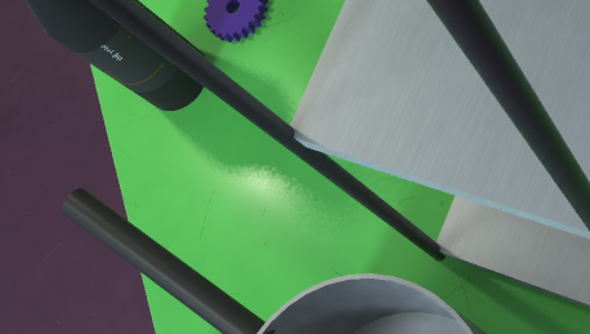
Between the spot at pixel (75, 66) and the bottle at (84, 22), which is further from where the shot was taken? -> spot at pixel (75, 66)
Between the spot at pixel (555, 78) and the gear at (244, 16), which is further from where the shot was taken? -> gear at (244, 16)
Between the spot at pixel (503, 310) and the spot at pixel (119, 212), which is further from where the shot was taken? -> spot at pixel (119, 212)
